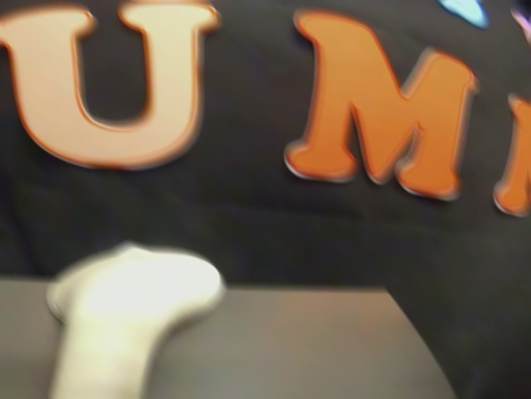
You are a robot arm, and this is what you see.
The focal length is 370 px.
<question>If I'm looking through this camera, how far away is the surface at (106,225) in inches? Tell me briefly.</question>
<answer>Somewhere near 22.5 inches.</answer>
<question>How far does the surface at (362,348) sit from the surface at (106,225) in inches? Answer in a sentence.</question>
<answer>It's about 19.4 inches.</answer>
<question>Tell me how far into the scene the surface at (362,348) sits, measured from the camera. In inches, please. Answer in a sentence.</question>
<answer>Its depth is about 8.2 inches.</answer>
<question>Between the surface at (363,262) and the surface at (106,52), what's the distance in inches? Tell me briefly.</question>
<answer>Around 23.5 inches, point to point.</answer>
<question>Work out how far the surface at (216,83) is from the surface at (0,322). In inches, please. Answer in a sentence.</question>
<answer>I'd say 18.6 inches.</answer>
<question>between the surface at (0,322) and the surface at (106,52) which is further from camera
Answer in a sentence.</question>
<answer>The surface at (106,52) is deeper.</answer>
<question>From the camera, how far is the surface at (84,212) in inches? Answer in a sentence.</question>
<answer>It's 21.8 inches away.</answer>
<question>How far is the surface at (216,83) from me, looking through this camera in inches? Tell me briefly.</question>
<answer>21.0 inches.</answer>
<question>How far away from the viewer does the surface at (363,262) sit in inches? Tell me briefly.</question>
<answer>Maybe 28.0 inches.</answer>
